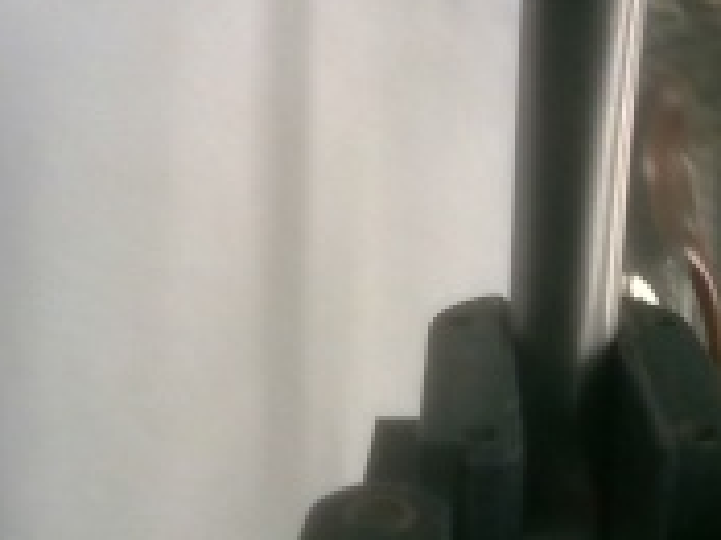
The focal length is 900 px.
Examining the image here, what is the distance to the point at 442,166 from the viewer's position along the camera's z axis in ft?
0.725

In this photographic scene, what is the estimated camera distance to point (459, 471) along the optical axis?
0.072m

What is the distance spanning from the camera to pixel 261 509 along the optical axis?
17.0 centimetres

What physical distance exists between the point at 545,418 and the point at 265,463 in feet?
0.312

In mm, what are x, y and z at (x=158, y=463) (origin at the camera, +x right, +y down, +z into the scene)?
(-33, 33, 153)

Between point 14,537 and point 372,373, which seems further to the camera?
point 372,373

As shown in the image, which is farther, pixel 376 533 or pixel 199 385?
pixel 199 385

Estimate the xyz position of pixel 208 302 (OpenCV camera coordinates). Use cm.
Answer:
(-2.6, 0.6, 16.4)

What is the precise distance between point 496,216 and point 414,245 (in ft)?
0.124

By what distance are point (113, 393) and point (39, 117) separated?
0.044 meters

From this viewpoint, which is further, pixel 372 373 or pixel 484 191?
pixel 484 191

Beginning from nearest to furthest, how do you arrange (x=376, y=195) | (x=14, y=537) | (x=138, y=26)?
(x=14, y=537)
(x=138, y=26)
(x=376, y=195)

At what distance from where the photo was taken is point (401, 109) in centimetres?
21.0

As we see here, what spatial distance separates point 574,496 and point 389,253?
0.401 feet

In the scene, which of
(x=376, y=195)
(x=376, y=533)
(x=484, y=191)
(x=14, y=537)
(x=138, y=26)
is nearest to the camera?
(x=376, y=533)

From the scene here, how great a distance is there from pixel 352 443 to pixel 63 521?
6.6 cm

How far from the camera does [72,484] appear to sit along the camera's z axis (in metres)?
0.141

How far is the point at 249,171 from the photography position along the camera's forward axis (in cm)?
17.3

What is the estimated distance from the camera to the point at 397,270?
0.206 metres

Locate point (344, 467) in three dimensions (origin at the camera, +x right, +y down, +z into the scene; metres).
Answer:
(-0.003, 0.041, 0.187)

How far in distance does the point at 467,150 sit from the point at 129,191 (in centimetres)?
10.2

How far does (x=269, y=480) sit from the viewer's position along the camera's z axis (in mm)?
172

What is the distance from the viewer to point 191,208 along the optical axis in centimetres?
16.2
